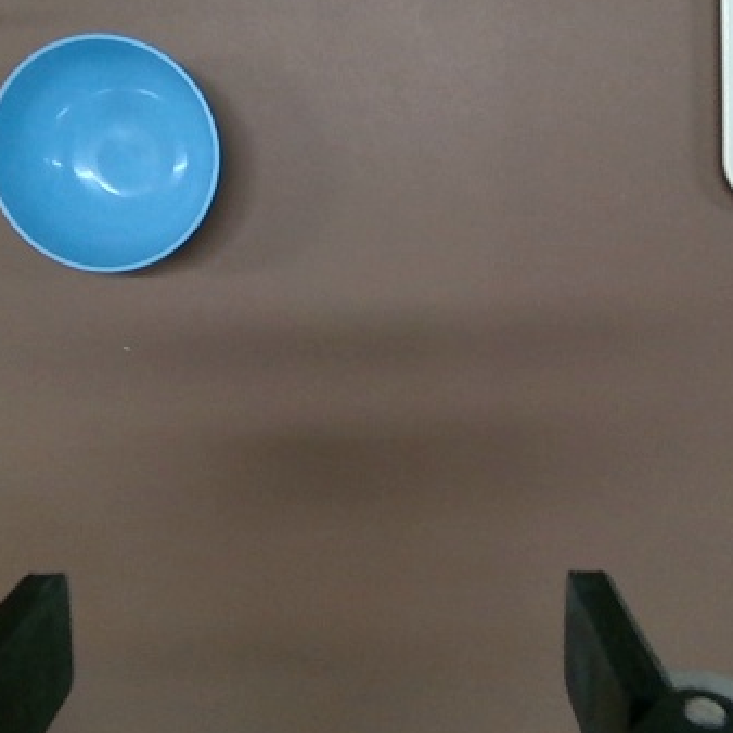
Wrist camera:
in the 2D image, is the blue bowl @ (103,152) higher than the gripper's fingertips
yes
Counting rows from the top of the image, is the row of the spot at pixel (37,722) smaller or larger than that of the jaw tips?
larger
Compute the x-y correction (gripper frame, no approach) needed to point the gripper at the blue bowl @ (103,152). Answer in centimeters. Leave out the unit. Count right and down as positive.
-15.6, -10.4
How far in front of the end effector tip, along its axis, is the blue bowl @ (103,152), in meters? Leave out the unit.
0.360
